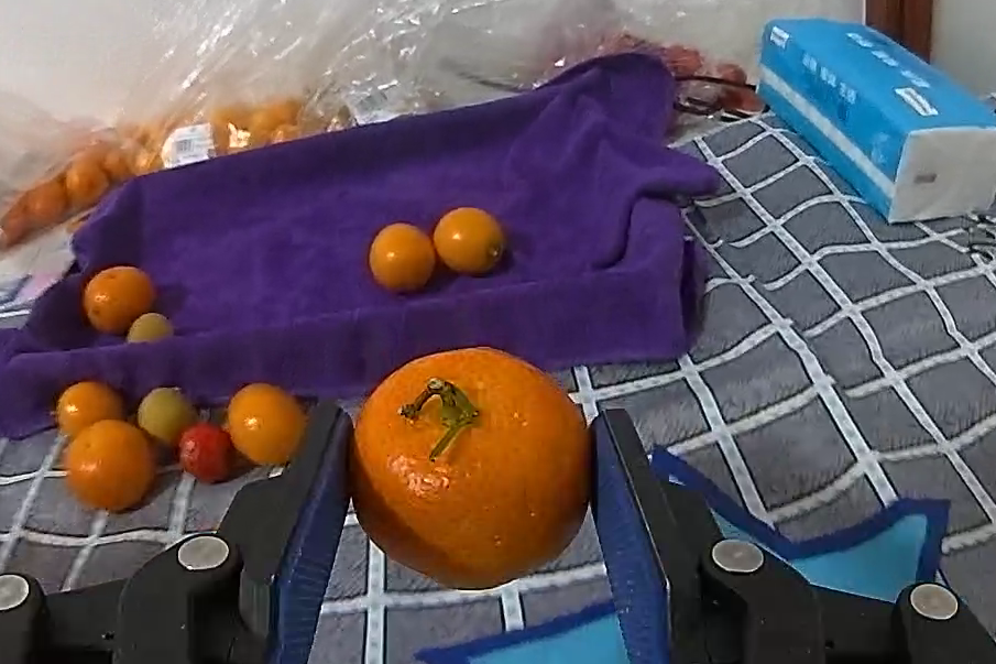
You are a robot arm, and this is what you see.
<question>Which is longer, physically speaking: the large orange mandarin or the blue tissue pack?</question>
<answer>the blue tissue pack</answer>
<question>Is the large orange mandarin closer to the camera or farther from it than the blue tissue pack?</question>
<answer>closer</answer>
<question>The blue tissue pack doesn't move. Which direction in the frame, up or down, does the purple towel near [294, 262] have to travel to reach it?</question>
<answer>up</answer>
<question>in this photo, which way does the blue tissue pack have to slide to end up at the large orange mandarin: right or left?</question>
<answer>left</answer>
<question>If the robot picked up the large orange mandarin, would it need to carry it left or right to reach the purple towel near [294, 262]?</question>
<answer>left</answer>
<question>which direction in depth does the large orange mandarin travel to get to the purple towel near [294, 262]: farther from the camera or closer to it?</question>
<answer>farther</answer>
